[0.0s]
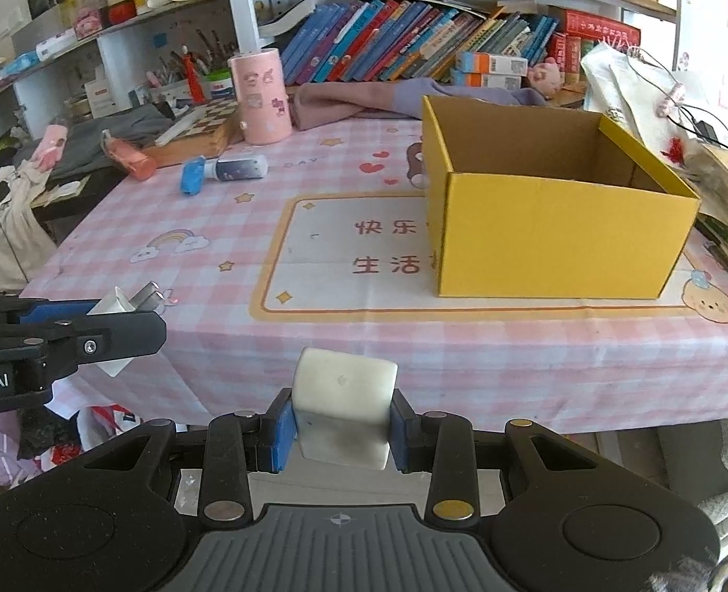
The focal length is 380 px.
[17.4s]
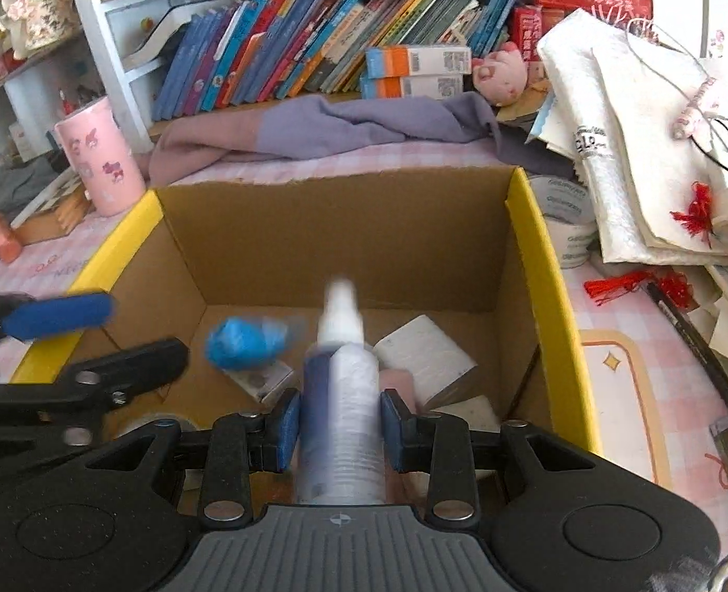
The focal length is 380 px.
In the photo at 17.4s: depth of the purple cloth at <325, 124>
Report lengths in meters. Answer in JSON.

{"estimate_m": 0.467}

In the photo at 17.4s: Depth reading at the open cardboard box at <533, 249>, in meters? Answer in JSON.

{"estimate_m": 0.161}

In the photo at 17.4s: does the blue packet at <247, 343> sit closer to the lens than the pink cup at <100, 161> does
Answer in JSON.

{"estimate": true}

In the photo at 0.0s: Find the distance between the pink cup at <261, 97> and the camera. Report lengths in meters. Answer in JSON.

{"estimate_m": 0.561}

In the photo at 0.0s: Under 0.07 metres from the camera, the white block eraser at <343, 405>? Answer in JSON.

{"estimate": false}

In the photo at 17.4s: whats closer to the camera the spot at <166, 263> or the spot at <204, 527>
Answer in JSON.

{"estimate": "spot at <204, 527>"}

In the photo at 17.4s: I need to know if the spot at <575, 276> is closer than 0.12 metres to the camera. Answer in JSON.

{"estimate": false}

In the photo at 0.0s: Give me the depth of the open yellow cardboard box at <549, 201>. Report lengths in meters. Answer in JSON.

{"estimate_m": 0.255}

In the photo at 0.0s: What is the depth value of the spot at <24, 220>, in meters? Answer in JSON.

{"estimate_m": 0.574}

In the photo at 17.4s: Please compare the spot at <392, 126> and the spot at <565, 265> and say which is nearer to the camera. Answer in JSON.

{"estimate": "spot at <565, 265>"}

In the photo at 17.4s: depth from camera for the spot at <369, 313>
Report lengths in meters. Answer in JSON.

{"estimate_m": 0.284}

